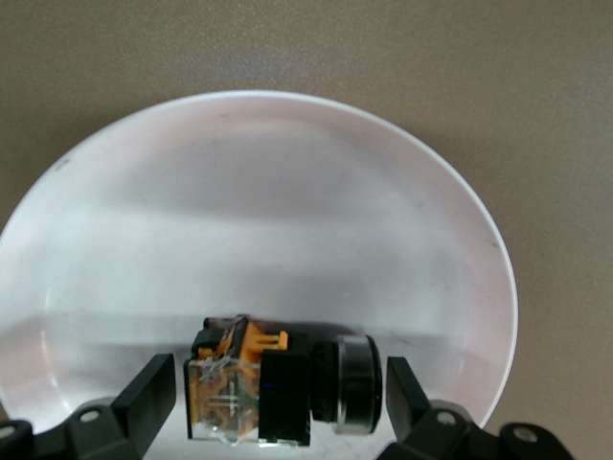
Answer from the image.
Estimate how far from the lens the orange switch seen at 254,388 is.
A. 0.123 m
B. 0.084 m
A.

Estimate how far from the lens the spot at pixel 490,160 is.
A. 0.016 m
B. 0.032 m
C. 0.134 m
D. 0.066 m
C.

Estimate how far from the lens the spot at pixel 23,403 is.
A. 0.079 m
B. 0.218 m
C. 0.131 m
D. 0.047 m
C.

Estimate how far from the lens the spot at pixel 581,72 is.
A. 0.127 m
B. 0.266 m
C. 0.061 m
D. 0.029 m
A.

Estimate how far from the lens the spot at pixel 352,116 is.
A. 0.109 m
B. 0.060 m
A.

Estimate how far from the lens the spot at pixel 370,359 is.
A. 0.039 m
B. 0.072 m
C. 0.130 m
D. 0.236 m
C.

